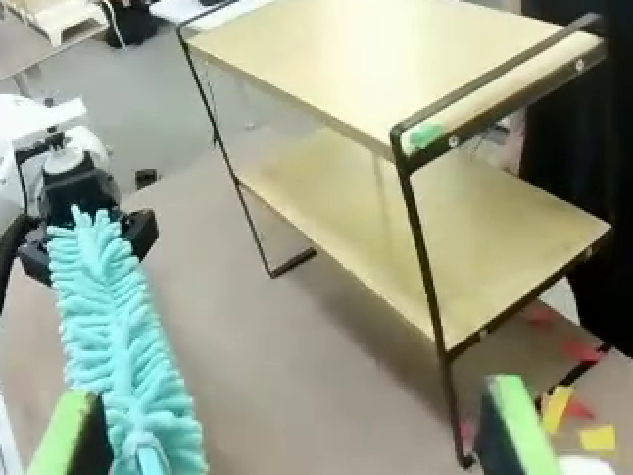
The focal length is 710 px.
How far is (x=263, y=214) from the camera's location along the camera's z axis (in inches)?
43.05

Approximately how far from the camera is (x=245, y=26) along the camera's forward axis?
2.519ft

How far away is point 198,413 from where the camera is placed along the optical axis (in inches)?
31.78

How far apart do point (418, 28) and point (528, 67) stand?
0.454 ft

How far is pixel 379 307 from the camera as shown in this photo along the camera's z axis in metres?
0.853

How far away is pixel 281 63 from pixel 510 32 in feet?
0.686

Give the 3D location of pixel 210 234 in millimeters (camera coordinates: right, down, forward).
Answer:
(-163, -4, 1099)

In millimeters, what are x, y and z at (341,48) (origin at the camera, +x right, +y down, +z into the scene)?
(25, -168, 625)

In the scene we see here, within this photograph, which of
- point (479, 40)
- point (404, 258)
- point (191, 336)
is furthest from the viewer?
point (191, 336)

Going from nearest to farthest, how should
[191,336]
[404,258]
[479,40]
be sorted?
[479,40], [404,258], [191,336]

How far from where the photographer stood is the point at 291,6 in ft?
2.521

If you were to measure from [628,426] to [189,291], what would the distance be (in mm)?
621

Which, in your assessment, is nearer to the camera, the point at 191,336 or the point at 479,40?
the point at 479,40

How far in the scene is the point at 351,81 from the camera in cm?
56.1

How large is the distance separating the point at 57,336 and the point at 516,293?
0.706 m

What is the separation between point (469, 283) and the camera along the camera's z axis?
0.593 meters

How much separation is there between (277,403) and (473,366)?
21.9 cm

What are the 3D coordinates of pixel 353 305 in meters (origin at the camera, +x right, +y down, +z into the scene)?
(0.046, 0.083, 0.872)

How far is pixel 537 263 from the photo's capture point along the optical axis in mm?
582

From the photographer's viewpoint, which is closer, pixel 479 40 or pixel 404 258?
pixel 479 40

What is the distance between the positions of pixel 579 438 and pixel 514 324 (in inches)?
6.63

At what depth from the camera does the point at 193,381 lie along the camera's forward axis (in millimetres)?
856

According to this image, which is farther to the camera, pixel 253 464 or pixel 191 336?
pixel 191 336
